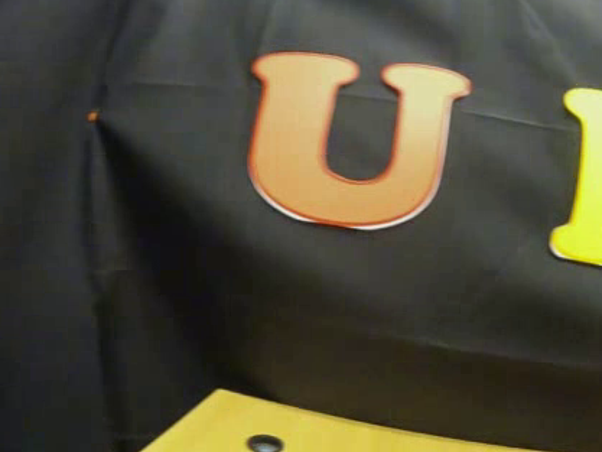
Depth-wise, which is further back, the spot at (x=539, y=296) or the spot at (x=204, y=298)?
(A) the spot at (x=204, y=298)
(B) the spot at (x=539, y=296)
A
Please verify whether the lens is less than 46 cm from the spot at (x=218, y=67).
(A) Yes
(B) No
B
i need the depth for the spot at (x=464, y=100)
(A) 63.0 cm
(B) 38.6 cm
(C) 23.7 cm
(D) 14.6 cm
A
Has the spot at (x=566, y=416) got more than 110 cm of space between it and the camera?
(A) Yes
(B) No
B
